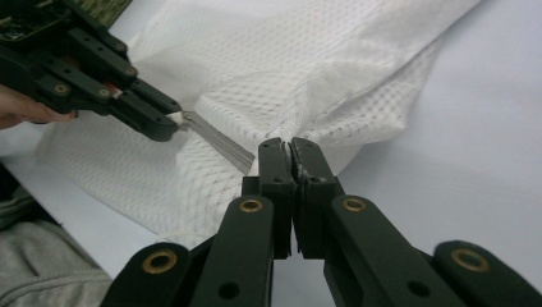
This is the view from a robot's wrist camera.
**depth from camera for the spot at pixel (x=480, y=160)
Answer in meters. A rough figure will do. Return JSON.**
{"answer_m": 0.16}

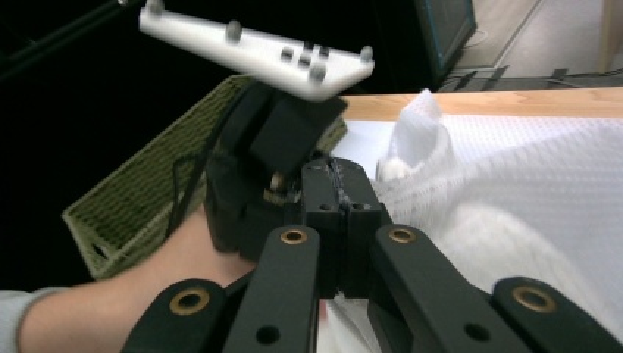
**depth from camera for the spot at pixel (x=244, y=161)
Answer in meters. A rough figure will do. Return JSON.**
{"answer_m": 0.14}

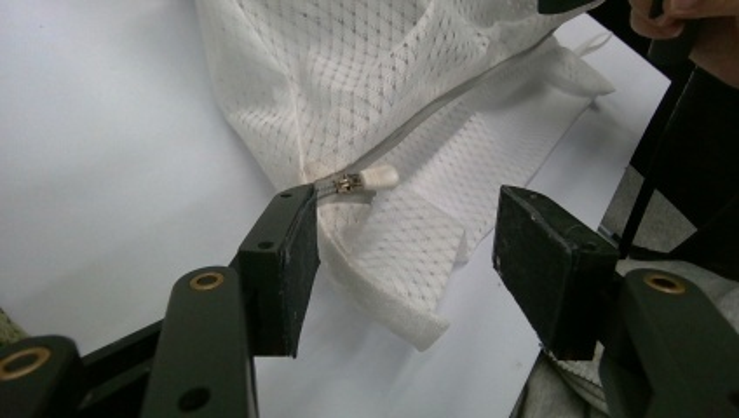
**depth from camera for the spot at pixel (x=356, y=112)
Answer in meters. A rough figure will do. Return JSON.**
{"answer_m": 0.19}

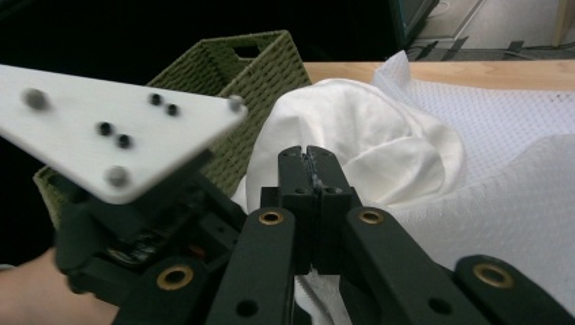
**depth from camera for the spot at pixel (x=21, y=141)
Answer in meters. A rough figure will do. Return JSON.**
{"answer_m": 0.08}

